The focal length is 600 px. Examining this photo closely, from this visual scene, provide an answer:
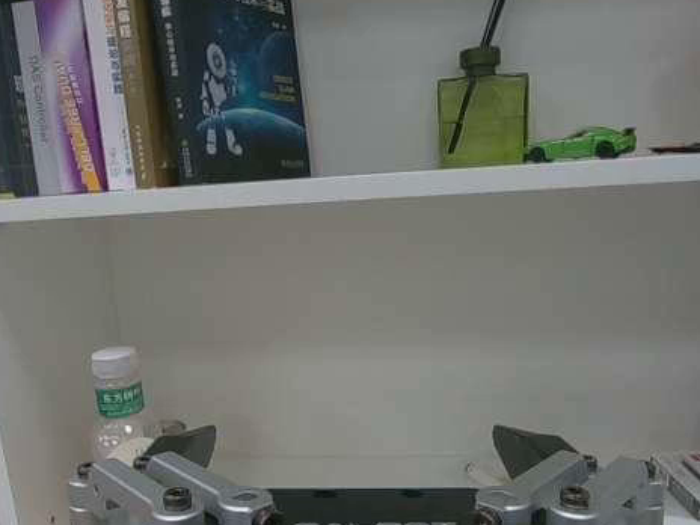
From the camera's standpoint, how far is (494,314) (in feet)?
2.317

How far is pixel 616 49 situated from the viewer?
65.2 centimetres

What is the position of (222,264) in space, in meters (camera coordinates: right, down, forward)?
(-0.151, 0.004, 0.720)

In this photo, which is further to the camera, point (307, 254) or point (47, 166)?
point (307, 254)

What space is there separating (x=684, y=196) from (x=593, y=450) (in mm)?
305

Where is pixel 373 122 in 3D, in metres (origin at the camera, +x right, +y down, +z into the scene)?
(0.025, -0.150, 0.678)

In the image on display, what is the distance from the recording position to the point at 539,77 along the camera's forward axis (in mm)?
661

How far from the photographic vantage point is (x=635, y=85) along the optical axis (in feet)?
2.152

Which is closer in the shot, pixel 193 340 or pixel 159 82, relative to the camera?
pixel 159 82

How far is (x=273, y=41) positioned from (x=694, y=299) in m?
0.530

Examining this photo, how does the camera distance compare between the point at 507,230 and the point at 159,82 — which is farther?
the point at 507,230

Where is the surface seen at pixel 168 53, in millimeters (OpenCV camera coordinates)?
(-146, -167, 496)

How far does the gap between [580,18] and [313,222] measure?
0.348 meters

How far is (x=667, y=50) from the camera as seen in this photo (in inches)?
25.52

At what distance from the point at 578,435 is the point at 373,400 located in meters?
0.245

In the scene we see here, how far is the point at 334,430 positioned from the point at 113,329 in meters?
0.296

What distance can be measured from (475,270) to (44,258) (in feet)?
1.503

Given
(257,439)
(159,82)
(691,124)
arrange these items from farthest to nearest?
(257,439) → (691,124) → (159,82)

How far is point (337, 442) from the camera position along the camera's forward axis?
0.745 m

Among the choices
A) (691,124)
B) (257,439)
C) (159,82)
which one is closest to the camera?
(159,82)

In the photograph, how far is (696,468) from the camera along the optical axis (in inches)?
25.24

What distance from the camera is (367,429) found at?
0.739 meters

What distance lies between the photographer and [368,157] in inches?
26.91
